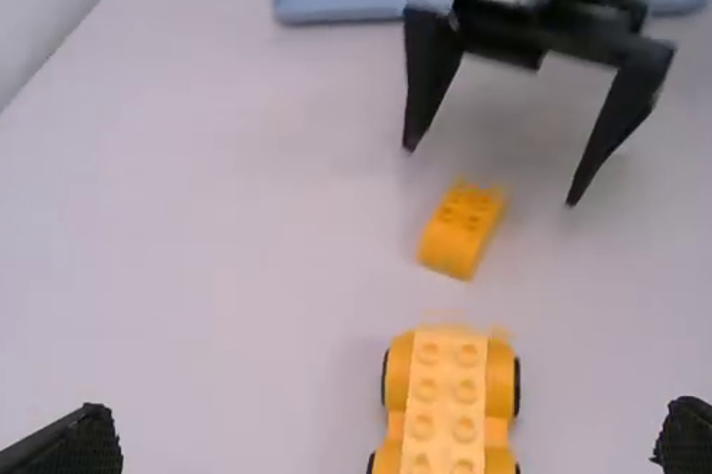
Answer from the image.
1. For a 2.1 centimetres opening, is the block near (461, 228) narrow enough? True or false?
False
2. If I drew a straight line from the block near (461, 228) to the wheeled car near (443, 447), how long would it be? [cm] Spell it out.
Thirteen centimetres
